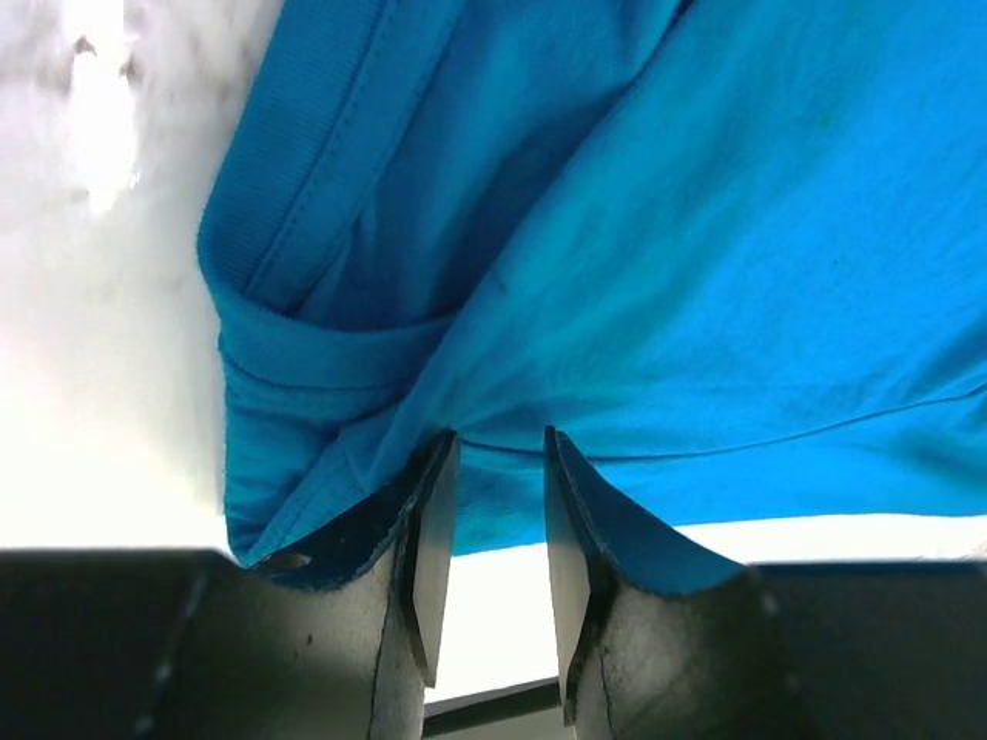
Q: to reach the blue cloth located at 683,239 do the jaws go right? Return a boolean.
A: True
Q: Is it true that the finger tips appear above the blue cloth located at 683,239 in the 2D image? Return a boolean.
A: False.
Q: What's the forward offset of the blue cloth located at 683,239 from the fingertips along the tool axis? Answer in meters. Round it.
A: 0.02 m.
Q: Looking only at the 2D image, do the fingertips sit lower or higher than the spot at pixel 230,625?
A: Higher.
